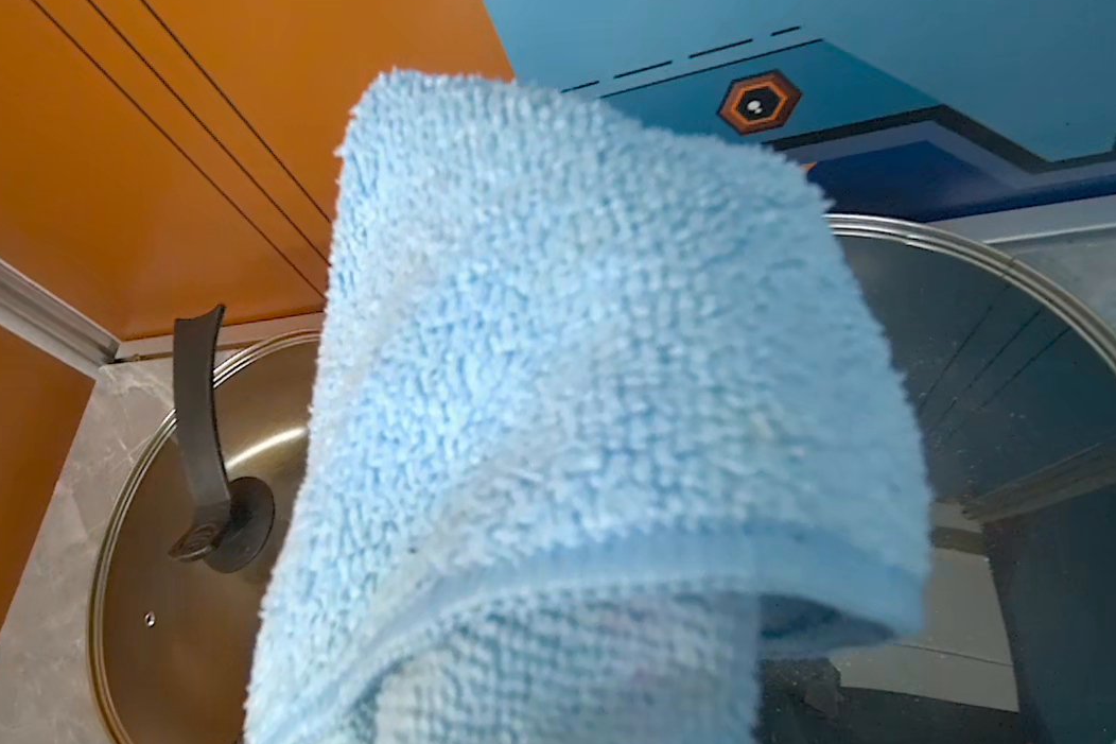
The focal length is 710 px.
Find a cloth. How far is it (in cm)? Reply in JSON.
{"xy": [615, 499], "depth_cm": 6.7}
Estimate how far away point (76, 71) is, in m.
0.506
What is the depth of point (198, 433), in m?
0.460
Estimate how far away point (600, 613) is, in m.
0.068
